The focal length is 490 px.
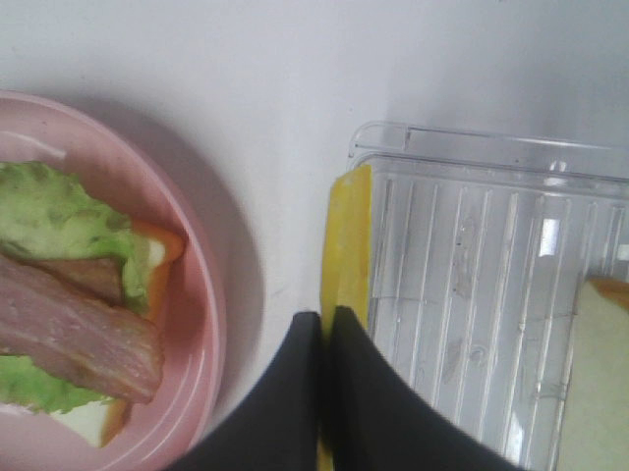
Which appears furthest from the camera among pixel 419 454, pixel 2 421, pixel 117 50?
pixel 2 421

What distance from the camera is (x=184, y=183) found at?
24.2 centimetres

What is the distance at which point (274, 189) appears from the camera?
0.775 feet

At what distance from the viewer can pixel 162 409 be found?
24.6cm

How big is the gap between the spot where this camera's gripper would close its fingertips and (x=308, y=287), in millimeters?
119

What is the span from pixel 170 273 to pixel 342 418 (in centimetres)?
16.8

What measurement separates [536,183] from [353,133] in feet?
0.277

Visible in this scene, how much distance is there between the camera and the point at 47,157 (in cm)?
24.4

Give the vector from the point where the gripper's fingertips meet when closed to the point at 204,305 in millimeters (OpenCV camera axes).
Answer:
(-51, 10, 109)

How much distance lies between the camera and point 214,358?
21.3 centimetres

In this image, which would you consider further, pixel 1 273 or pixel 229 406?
pixel 229 406

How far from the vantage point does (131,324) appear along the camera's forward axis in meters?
0.212

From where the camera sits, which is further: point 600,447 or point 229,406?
point 229,406

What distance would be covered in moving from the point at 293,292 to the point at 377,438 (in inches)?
6.85

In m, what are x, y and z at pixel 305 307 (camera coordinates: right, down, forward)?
(-0.004, 0.044, 0.240)

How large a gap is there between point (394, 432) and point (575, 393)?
18.6cm

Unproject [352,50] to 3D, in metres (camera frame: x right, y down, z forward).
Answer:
(0.017, -0.076, 0.225)

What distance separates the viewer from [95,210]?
219 mm

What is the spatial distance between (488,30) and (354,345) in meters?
0.174

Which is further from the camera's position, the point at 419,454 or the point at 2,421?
the point at 2,421

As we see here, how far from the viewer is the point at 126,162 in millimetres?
234

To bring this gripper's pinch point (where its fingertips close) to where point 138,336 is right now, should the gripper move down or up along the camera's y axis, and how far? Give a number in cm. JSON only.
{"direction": "down", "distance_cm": 2.0}

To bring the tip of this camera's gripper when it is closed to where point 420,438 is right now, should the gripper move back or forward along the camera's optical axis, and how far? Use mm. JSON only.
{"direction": "back", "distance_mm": 53}

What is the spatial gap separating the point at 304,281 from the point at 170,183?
0.254ft

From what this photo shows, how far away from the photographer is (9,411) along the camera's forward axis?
0.263 m

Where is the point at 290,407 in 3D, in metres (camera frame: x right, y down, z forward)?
(-0.004, 0.030, 0.077)

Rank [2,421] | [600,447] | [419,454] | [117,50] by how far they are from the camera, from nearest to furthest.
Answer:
[419,454] → [600,447] → [117,50] → [2,421]
